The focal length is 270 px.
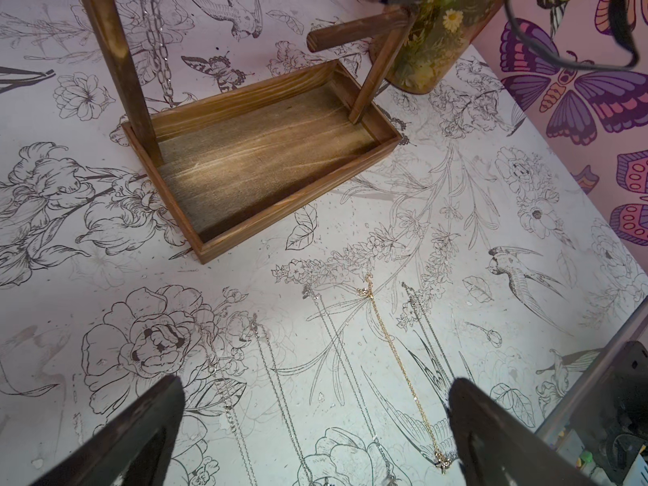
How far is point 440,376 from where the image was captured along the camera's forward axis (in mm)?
315

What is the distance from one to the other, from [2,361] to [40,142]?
197mm

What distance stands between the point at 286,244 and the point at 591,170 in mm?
651

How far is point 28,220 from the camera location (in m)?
0.242

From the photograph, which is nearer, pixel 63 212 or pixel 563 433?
pixel 63 212

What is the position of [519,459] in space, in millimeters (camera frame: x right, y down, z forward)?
(49, 51, 70)

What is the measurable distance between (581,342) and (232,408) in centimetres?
47.5

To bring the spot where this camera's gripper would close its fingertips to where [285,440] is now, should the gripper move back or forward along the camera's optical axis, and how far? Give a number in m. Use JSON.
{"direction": "forward", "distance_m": 0.151}

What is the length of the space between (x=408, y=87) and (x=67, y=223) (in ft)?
1.679

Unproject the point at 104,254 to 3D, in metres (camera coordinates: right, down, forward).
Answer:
(-0.207, 0.010, 0.252)

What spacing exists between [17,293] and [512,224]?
2.001ft

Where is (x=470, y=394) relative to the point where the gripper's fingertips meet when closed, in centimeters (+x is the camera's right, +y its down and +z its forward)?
(4.9, -0.3, -0.6)

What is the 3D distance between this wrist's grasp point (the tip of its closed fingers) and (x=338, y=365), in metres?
0.201

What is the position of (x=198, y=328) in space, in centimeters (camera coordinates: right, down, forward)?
(-11.9, 7.5, 25.5)

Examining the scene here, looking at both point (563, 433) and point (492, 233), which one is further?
point (492, 233)

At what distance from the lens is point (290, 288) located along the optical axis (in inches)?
11.67

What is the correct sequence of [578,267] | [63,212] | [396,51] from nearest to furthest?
[63,212] → [396,51] → [578,267]

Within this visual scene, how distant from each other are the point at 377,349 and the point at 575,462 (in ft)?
0.884

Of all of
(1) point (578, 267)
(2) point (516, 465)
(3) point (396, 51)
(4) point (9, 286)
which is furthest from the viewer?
(1) point (578, 267)

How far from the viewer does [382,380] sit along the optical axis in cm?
29.3

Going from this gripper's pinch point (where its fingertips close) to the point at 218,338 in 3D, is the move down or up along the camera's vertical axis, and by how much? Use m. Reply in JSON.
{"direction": "down", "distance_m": 0.036}

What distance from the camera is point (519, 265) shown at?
0.417 meters

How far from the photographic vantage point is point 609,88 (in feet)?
1.659

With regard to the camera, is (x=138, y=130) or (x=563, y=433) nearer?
(x=138, y=130)

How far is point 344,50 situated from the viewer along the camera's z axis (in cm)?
47.5

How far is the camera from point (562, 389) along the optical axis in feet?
1.187

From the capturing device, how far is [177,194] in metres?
0.290
